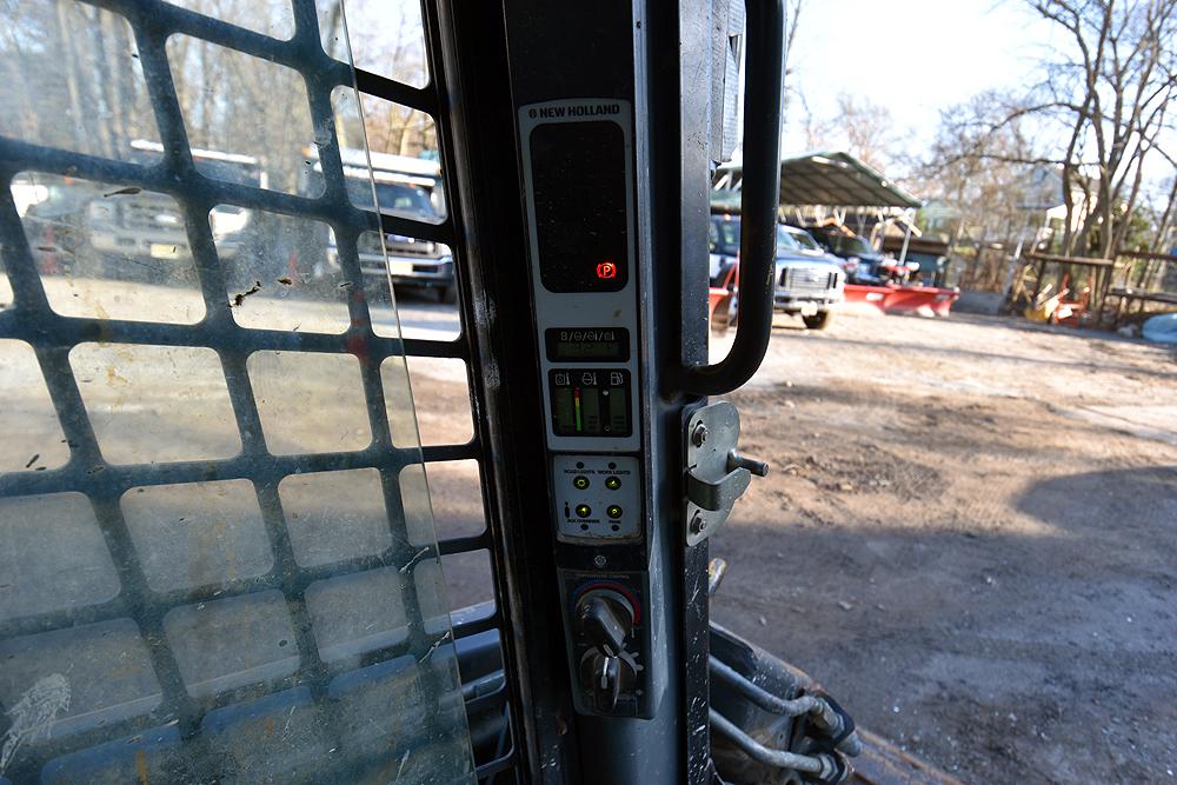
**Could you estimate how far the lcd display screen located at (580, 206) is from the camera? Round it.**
0.51m.

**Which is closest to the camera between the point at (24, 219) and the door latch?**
The point at (24, 219).

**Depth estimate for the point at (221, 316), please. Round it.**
0.48m.

